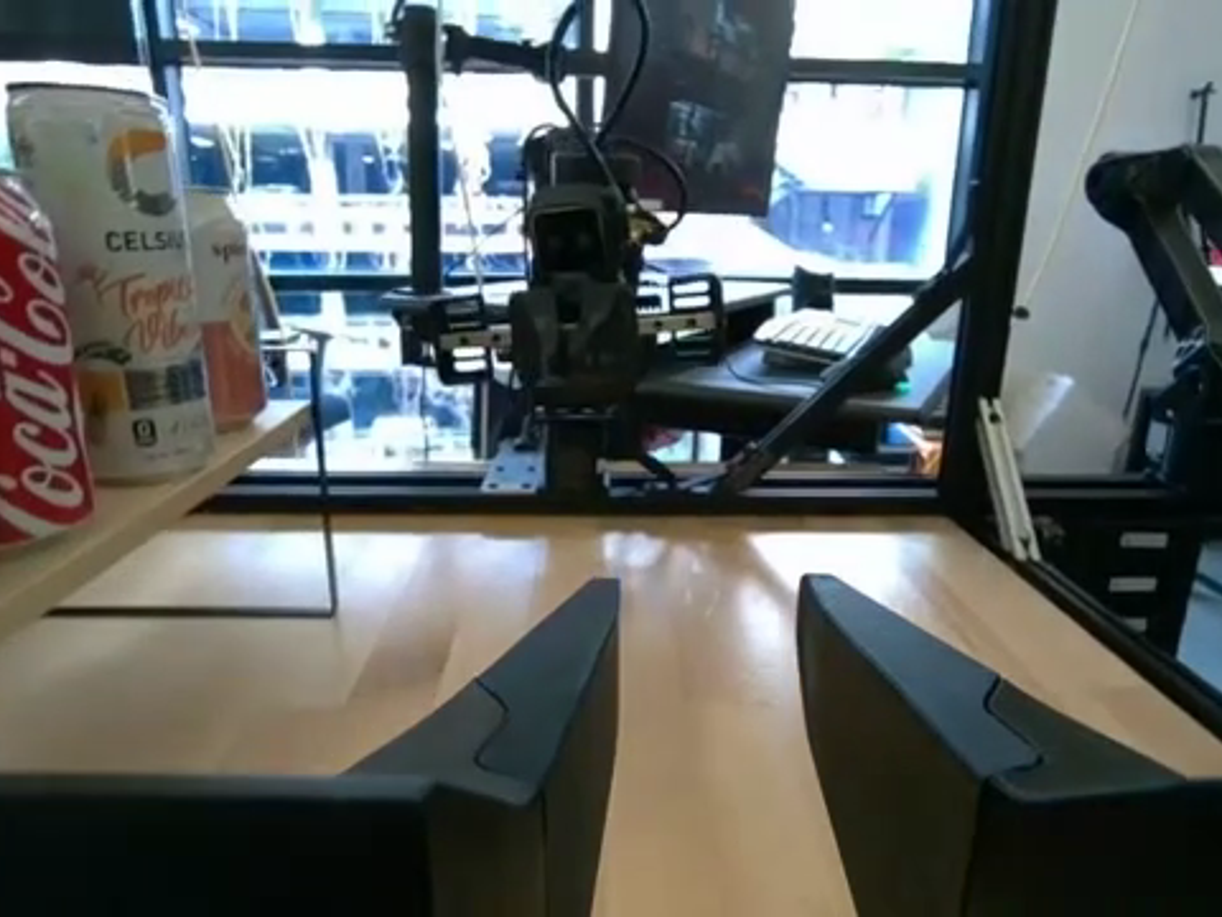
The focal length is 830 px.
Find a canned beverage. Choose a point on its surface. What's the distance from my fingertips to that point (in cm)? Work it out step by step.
Where the fingertips would meet: at (700, 611), depth ≈ 11.0 cm
Canned beverage: at (92, 138), depth ≈ 30.6 cm
Ahead = object depth - fingertip depth = 30.6 - 11.0 = 19.6 cm
Right of the fingertips ≈ -20.9 cm
Down from the fingertips ≈ -14.2 cm
Distance = √(ahead² + right² + down²) = √(19.6² + (-20.9)² + (-14.2)²) = 32.0 cm
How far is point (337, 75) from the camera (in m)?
3.17
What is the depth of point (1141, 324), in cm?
331.2
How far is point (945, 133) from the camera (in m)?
3.38
